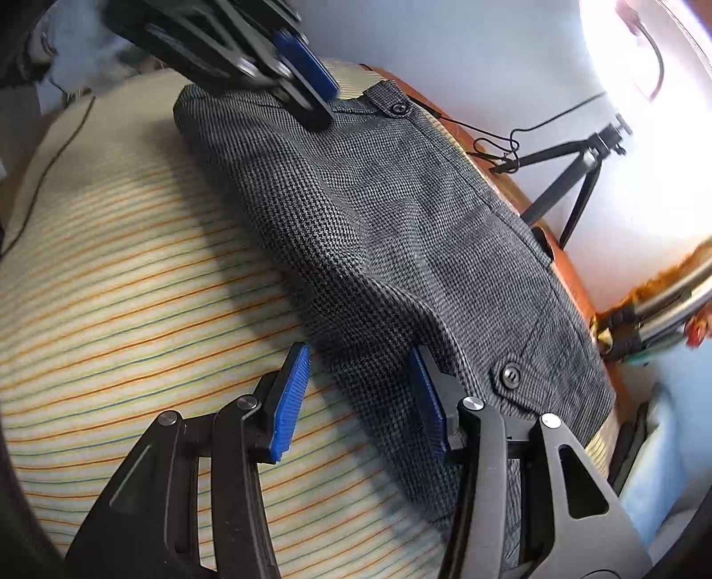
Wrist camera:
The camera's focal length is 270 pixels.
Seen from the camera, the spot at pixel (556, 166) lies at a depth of 11.7in.
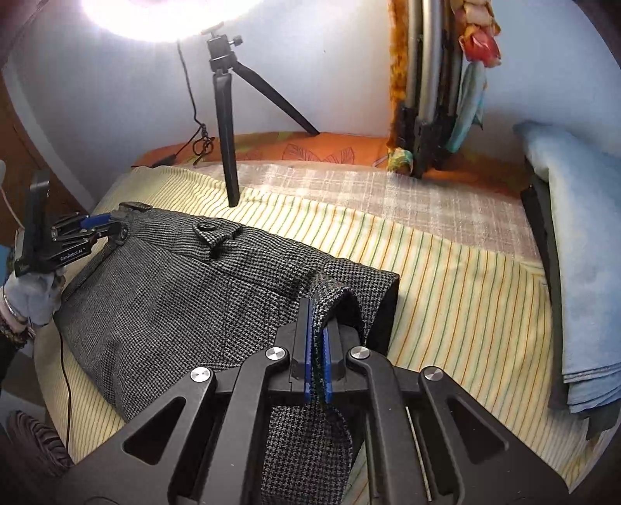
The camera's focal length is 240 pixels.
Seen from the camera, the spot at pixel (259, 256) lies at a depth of 7.0in.
